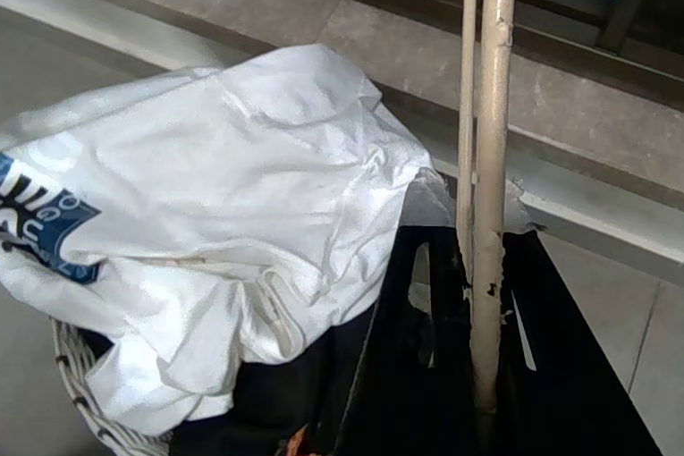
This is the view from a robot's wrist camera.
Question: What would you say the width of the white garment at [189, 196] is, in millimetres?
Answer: 333

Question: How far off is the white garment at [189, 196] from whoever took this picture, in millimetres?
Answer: 487

